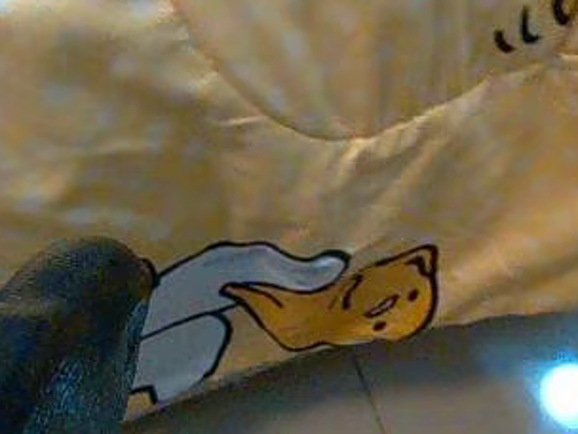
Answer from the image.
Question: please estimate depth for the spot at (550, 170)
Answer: 419 mm

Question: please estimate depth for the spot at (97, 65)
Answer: 297 mm

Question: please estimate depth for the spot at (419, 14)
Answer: 327 mm

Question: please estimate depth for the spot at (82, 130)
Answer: 310 mm

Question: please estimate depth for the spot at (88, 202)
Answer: 333 mm

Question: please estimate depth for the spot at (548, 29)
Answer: 358 mm

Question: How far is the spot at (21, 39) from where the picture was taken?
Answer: 285 mm

